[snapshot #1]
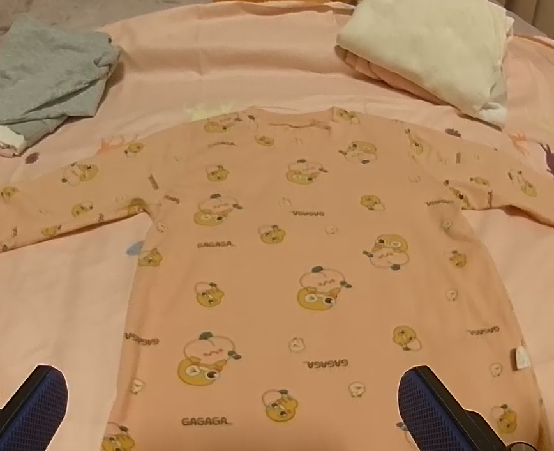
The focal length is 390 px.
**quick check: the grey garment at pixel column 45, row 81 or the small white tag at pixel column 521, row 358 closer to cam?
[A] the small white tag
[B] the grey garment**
[A]

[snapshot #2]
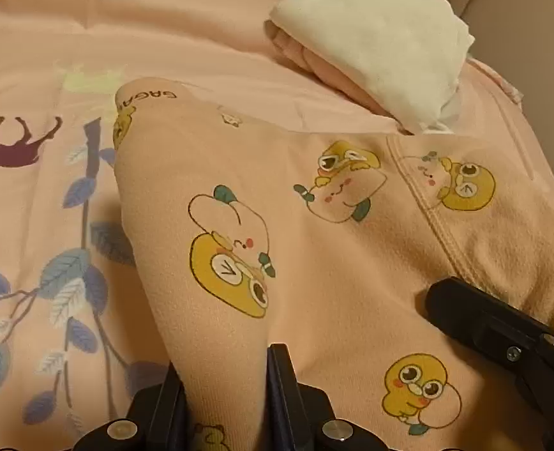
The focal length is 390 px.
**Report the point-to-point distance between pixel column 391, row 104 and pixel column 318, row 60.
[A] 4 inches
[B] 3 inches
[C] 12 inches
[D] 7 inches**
[A]

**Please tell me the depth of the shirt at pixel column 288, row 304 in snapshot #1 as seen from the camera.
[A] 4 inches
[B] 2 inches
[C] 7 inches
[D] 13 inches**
[D]

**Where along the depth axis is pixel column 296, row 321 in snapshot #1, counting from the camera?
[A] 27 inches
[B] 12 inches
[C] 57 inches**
[B]

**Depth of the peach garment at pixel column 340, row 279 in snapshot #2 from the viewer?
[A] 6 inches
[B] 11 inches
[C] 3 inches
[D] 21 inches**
[A]

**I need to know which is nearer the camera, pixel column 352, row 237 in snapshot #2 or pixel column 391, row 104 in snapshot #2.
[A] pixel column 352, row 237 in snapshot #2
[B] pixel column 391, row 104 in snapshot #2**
[A]

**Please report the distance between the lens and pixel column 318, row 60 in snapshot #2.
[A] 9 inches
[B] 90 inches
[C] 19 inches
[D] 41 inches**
[C]

